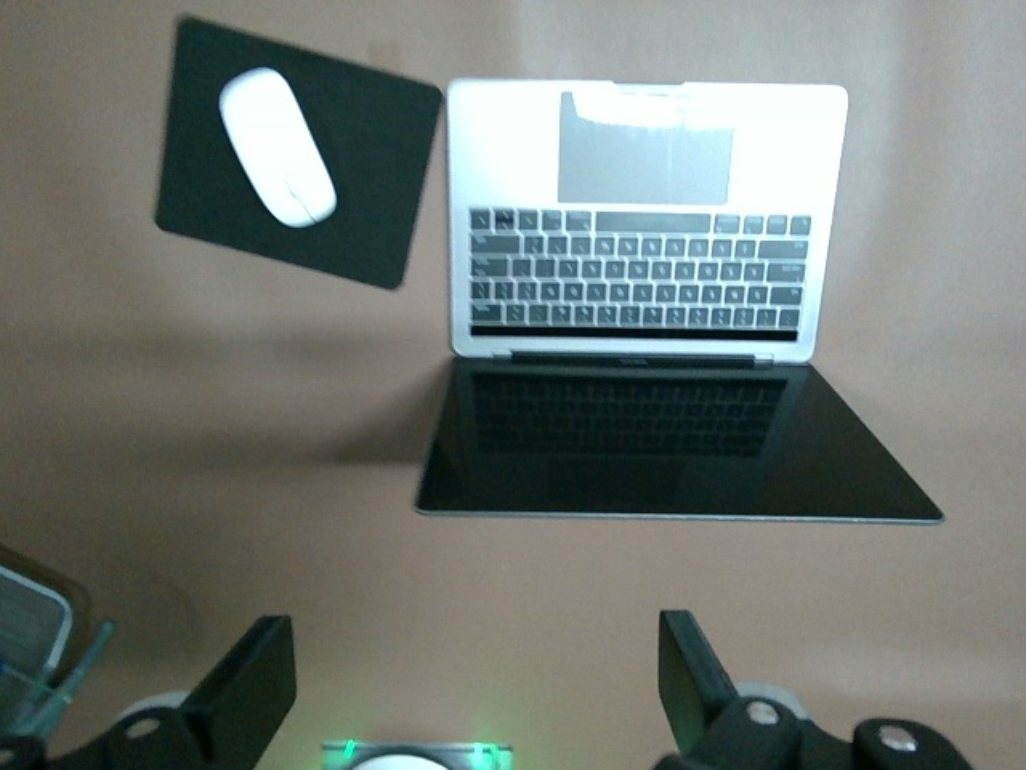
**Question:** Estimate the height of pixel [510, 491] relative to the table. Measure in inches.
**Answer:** 7.2 in

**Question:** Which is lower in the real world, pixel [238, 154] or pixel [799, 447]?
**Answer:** Pixel [238, 154]

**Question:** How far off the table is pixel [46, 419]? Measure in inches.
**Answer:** 0.0 in

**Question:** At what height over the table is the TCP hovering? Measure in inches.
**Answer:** 14.8 in

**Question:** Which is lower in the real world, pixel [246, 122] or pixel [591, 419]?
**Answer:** Pixel [246, 122]

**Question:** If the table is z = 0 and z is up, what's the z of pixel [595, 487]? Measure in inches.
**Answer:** 6.9 in

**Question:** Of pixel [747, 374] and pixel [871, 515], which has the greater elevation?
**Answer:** Pixel [871, 515]

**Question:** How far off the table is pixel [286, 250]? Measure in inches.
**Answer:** 0.0 in

